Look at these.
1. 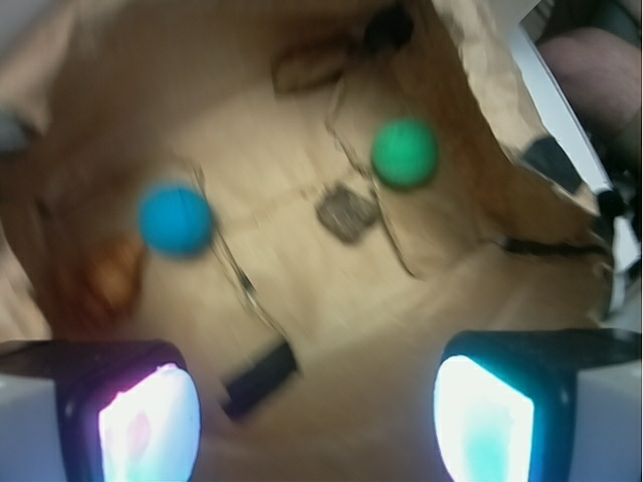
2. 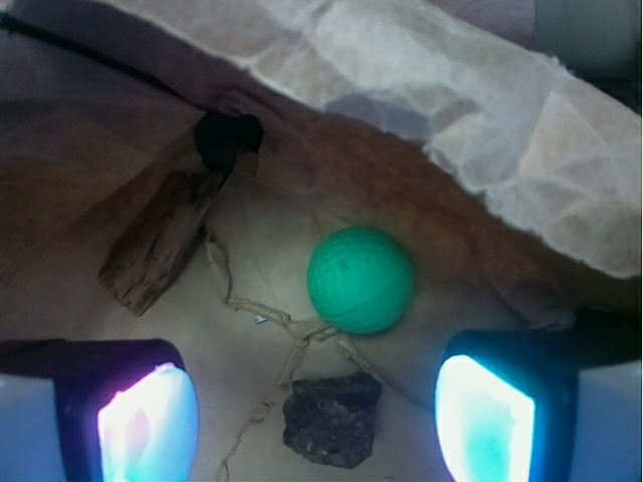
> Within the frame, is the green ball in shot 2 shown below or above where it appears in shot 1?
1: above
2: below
2
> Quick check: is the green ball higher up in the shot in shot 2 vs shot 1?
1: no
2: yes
1
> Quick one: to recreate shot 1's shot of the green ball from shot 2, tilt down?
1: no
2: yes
2
